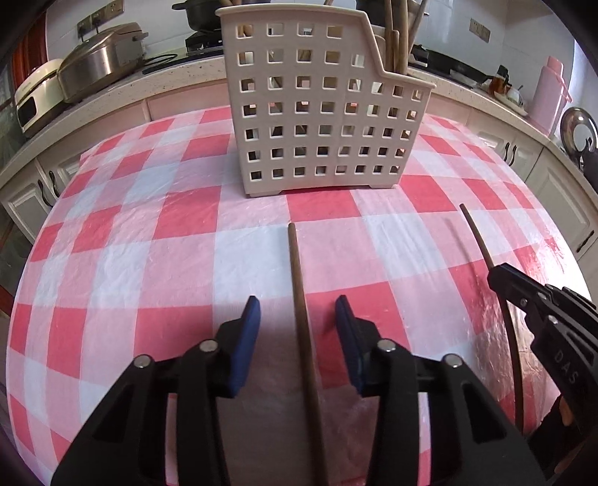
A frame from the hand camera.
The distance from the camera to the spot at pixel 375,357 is 73 mm.
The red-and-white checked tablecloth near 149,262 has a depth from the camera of 146 mm.
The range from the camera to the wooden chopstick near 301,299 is 135 mm.
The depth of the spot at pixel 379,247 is 160 mm.
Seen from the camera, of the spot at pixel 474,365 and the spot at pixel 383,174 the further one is the spot at pixel 383,174.
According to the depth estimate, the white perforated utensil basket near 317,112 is 134 mm from the camera.
